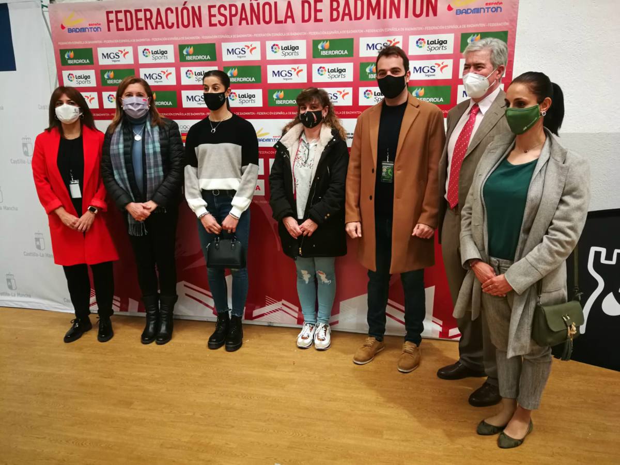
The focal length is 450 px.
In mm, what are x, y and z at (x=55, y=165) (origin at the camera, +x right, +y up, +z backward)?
(-1751, 459, -3062)

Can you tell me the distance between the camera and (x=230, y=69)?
318cm

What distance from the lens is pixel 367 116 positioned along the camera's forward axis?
8.85ft

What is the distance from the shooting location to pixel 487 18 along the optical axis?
277cm

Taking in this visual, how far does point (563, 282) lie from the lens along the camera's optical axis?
1940mm

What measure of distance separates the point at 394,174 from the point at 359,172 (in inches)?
10.0

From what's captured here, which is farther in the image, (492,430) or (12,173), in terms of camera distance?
(12,173)

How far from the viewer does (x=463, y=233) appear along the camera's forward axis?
2.14 m

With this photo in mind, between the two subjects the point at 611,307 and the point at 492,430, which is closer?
the point at 492,430

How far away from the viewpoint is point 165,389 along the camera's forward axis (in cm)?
262

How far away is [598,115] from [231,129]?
232cm

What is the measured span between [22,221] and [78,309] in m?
1.02

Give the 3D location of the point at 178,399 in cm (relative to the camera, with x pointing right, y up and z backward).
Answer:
(-74, -94, -252)

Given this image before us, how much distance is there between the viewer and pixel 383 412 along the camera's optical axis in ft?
7.83

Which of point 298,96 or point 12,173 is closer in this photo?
point 298,96

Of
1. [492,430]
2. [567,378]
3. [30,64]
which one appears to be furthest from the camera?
[30,64]

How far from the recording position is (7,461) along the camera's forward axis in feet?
6.82

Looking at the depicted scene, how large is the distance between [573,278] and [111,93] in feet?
10.9

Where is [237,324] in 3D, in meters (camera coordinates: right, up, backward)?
(-0.51, -0.65, -3.18)

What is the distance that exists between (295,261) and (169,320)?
1.04 meters

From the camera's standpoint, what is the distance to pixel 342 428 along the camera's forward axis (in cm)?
226

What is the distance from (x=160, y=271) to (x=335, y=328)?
1.36 m

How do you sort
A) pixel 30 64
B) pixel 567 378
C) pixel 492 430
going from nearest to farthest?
1. pixel 492 430
2. pixel 567 378
3. pixel 30 64
